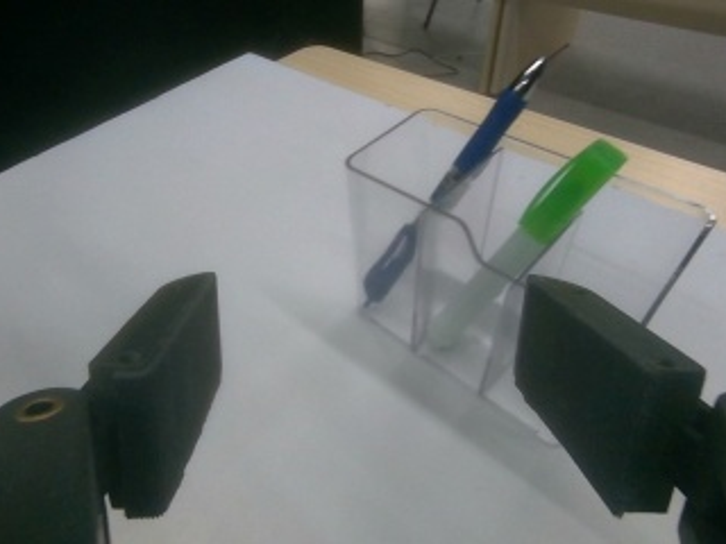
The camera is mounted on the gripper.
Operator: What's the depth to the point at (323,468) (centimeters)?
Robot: Roughly 22.4 cm.
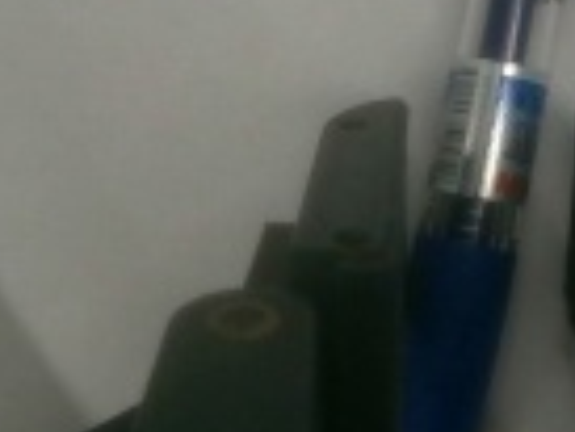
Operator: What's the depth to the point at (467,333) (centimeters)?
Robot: Roughly 10.2 cm.
